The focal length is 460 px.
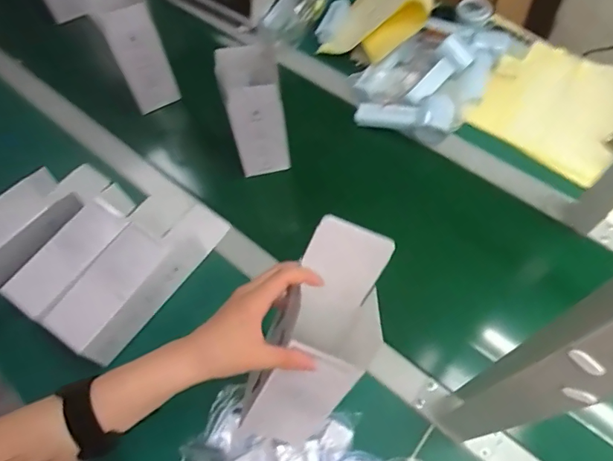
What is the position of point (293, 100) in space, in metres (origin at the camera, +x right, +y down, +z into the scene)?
(-0.022, -0.227, 0.786)

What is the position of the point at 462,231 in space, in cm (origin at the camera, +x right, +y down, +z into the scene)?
(30.8, 0.0, 89.8)

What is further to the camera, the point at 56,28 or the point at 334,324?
the point at 56,28

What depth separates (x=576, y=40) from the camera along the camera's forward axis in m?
1.175

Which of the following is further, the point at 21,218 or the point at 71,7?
the point at 71,7

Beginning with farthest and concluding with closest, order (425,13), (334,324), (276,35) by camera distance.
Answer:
(276,35) > (425,13) > (334,324)

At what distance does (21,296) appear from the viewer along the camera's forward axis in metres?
0.577

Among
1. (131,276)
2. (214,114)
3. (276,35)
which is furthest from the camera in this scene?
(214,114)

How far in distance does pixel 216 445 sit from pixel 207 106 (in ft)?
2.374

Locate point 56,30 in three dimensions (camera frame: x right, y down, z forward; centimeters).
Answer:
(-50.8, -40.6, 92.3)

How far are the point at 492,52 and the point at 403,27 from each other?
0.539 ft

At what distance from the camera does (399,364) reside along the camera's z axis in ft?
1.907

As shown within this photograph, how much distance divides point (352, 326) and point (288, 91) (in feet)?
1.521

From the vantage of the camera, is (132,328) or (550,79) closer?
(132,328)

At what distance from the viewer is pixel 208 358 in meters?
0.389

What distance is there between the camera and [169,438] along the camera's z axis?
1.917 feet

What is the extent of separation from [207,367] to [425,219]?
2.068ft

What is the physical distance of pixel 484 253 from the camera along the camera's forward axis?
893mm

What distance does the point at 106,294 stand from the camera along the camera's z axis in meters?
0.568

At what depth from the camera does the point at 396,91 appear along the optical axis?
0.777m

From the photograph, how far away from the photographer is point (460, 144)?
2.398 feet

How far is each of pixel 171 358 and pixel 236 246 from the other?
312mm

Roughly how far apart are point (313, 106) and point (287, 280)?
49.2cm
